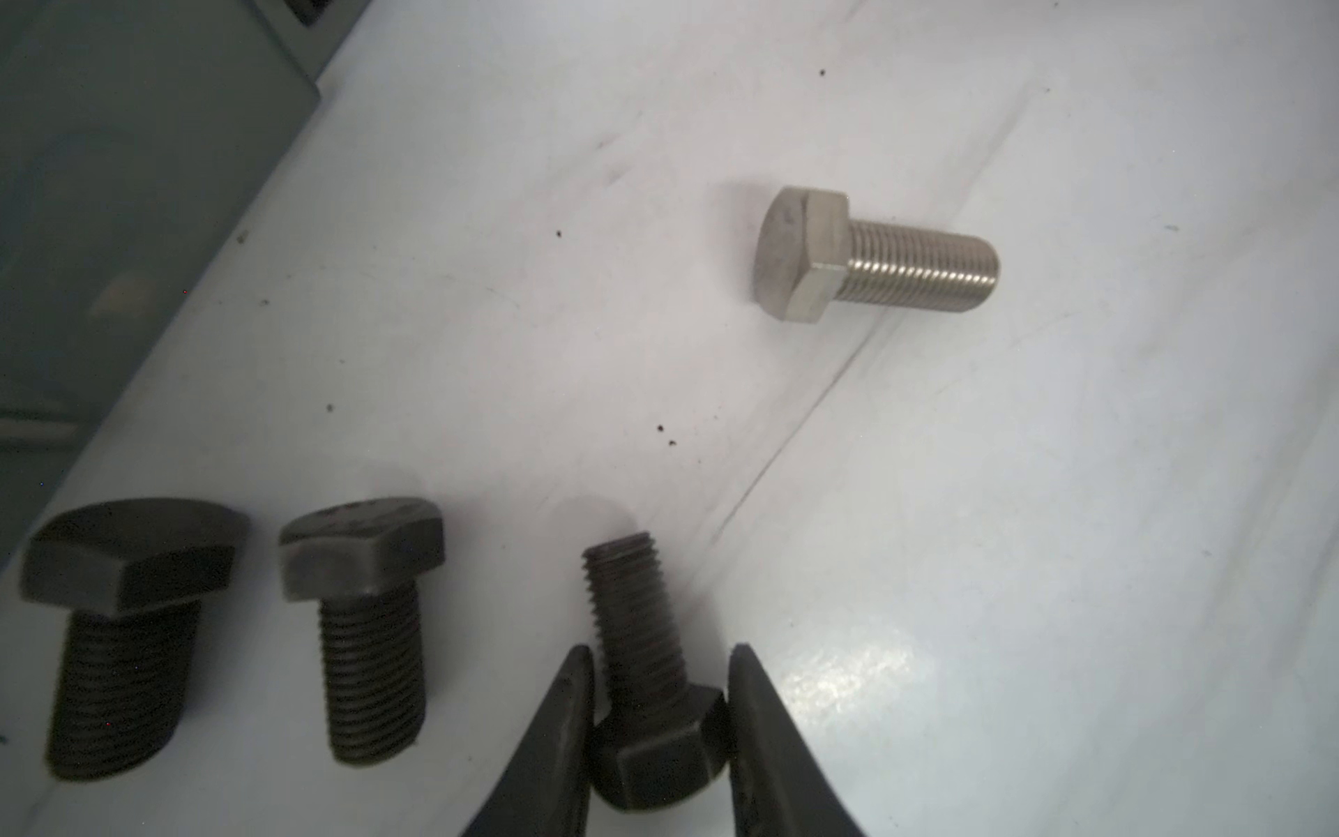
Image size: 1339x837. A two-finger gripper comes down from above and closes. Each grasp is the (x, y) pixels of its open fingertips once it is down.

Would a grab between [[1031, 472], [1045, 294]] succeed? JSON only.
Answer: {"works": false, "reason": "misses"}

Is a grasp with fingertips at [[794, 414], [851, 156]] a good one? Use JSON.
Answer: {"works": true}

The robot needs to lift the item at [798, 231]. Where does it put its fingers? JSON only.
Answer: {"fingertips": [[858, 366], [877, 186]]}

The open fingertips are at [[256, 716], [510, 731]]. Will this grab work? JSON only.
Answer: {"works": true}

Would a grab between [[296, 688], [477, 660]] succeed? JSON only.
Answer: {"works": true}

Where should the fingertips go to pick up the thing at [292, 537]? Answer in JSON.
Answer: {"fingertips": [[279, 635], [517, 602]]}

